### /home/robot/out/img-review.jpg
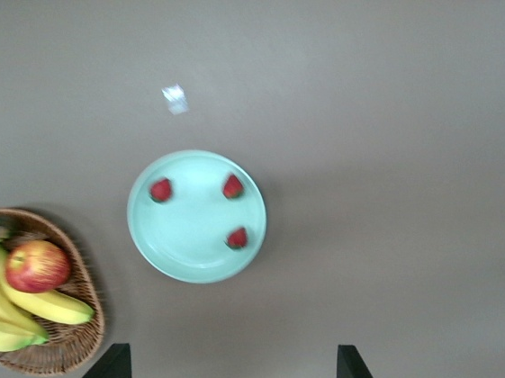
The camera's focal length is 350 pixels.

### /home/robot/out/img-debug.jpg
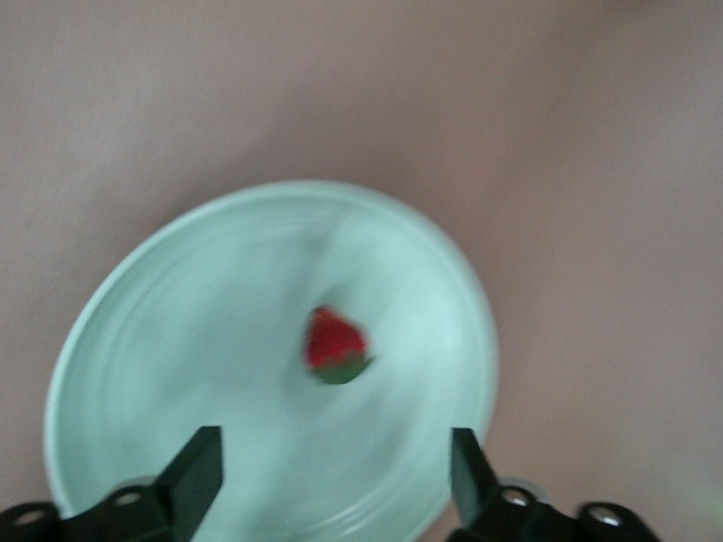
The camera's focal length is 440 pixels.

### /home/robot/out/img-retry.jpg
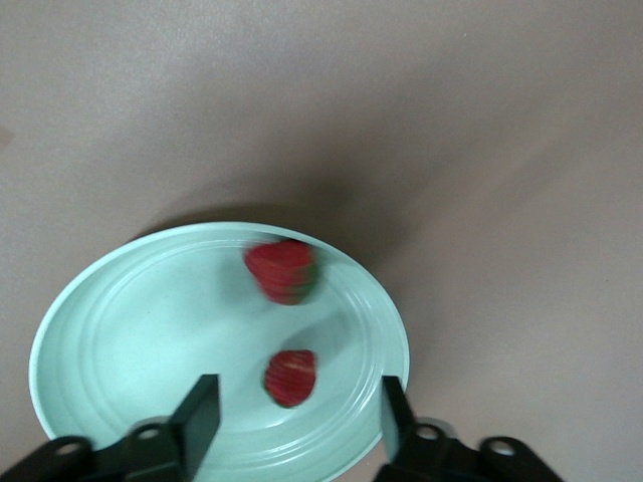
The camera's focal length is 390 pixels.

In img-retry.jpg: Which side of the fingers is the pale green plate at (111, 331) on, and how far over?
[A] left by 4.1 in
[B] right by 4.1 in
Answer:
[A] left by 4.1 in
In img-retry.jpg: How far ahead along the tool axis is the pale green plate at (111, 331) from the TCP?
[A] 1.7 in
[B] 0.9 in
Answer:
[A] 1.7 in
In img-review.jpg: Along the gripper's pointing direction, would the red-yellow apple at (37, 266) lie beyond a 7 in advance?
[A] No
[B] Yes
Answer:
[B] Yes
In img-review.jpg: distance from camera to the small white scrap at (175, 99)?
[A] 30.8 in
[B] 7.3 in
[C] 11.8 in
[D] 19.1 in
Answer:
[D] 19.1 in
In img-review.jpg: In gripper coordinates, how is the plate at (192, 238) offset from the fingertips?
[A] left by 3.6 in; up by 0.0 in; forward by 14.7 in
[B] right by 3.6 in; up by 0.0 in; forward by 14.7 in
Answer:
[A] left by 3.6 in; up by 0.0 in; forward by 14.7 in
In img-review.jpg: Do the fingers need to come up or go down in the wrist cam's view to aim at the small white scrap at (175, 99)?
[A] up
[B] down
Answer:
[A] up
